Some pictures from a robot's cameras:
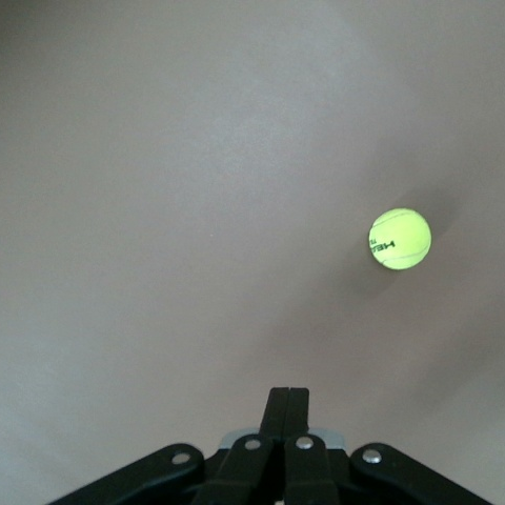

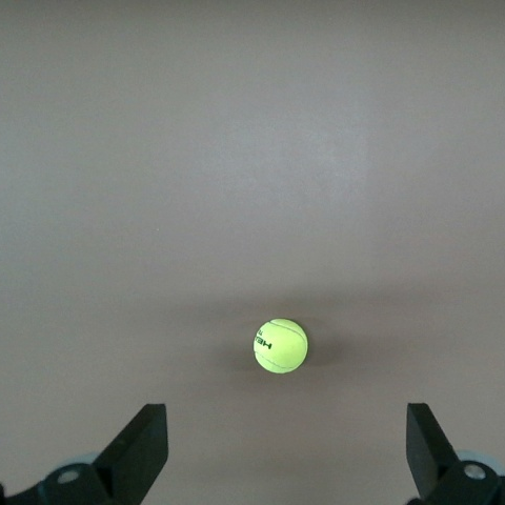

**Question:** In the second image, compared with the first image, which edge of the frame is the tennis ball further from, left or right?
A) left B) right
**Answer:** B) right

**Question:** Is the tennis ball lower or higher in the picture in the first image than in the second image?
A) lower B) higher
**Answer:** B) higher

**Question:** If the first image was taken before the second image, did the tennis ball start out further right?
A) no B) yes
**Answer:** B) yes

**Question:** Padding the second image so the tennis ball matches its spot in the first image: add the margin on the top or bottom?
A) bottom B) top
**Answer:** A) bottom

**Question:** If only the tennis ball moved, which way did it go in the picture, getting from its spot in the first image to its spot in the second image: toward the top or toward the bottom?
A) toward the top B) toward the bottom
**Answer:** B) toward the bottom

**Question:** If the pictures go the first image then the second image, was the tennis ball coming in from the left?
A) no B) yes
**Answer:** A) no

